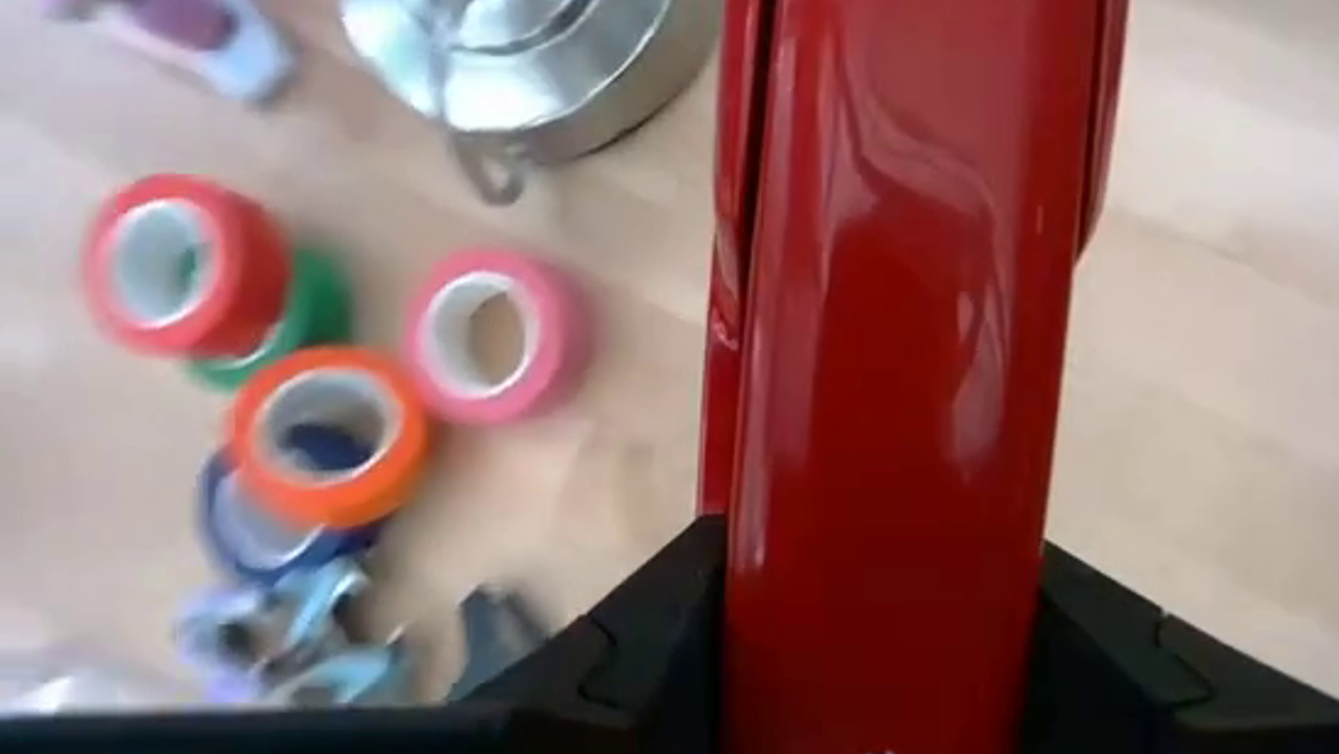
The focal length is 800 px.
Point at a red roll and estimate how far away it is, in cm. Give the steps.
Location: (187, 248)
Edges: (85, 250), (288, 284)
Span in pixels = √((288 - 85)² + (284 - 250)²) = 206 px
Physical span ≈ 7.0 cm
Depth = focal length × physical span / span in pixels = 800 × 7.0 / 206 = 27.2 cm
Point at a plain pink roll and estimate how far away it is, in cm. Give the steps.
Location: (476, 275)
Edges: (410, 360), (573, 306)
Span in pixels = √((573 - 410)² + (360 - 306)²) = 172 px
Physical span ≈ 6.1 cm
Depth = focal length × physical span / span in pixels = 800 × 6.1 / 172 = 28.4 cm
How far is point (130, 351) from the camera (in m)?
0.334
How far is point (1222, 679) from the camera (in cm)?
6.3
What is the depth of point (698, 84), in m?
0.286
